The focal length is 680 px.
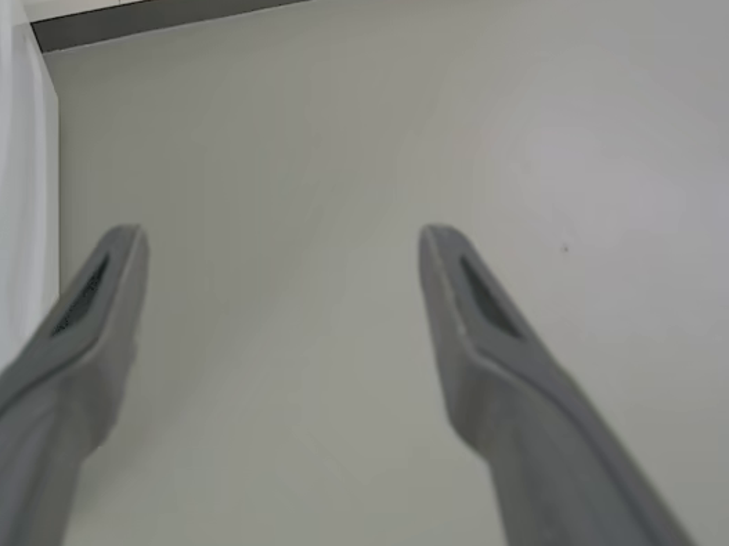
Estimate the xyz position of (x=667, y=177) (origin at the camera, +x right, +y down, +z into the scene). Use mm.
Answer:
(283, -92, 681)

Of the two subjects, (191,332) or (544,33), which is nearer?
(191,332)

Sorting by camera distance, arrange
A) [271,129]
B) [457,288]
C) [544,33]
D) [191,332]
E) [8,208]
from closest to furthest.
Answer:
[457,288] < [8,208] < [191,332] < [271,129] < [544,33]

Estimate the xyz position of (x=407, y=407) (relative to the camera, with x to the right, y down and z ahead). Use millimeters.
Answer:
(30, 99, 536)

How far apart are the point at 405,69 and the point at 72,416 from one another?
750 millimetres

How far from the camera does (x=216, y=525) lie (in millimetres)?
479

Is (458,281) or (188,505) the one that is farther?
(188,505)

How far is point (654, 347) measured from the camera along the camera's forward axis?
57.0 cm

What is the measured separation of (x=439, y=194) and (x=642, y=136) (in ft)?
0.727

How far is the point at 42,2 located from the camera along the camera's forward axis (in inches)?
29.51

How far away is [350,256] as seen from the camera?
0.620m

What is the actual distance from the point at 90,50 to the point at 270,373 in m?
0.522

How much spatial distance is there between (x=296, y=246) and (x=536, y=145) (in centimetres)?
26.7

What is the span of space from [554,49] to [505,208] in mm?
264

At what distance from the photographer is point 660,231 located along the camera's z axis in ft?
2.106

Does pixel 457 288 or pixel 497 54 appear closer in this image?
pixel 457 288

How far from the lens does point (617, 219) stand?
2.130 ft

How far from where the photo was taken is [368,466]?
0.508 meters

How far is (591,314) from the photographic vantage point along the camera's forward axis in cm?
58.8

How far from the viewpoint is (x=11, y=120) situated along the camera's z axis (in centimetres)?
52.3

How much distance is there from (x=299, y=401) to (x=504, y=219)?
25.7 centimetres

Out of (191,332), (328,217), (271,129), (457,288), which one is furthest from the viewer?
(271,129)

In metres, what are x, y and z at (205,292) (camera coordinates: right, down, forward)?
(-0.140, 0.017, 0.595)
